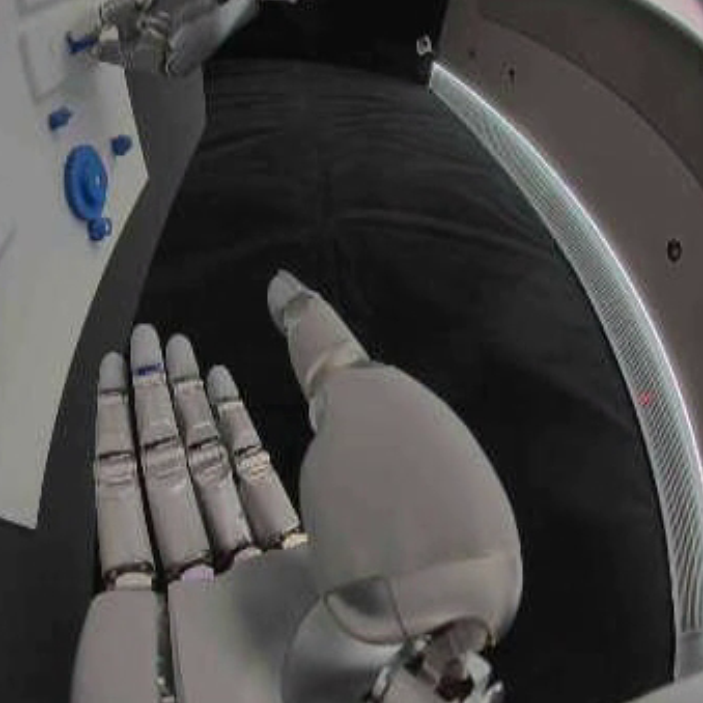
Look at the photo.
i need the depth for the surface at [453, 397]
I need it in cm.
70.7 centimetres
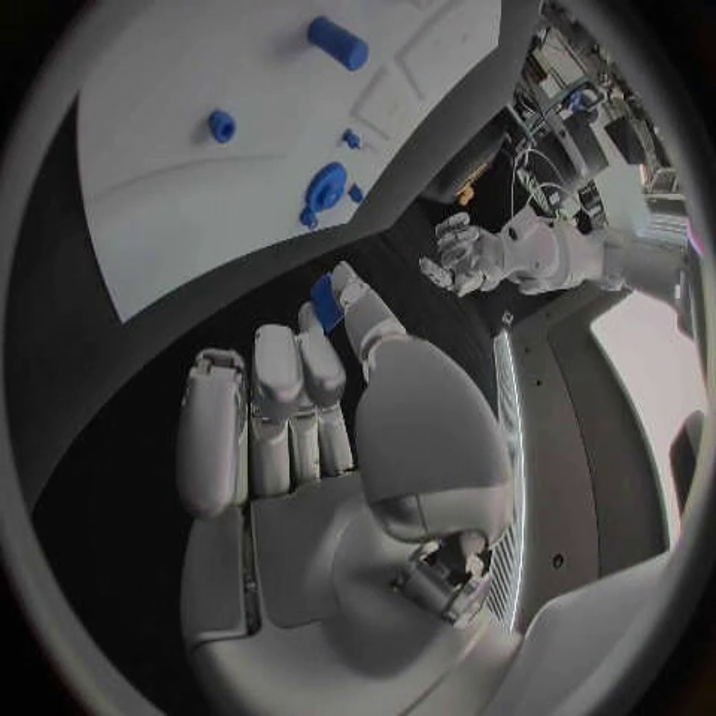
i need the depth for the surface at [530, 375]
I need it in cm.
157.2 centimetres
